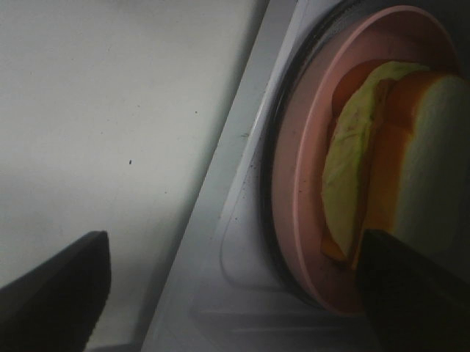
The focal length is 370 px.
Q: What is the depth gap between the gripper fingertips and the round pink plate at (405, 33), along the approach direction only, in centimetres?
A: 16.3
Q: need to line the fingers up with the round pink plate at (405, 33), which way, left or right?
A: right
